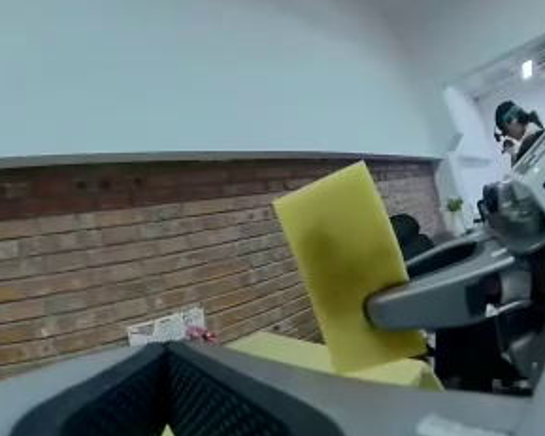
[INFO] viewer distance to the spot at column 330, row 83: 60.8 in
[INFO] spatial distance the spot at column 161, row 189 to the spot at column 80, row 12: 26.5 in
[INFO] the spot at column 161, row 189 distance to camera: 35.2 in
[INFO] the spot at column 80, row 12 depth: 25.2 in
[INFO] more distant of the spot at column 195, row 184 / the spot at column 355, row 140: The spot at column 355, row 140
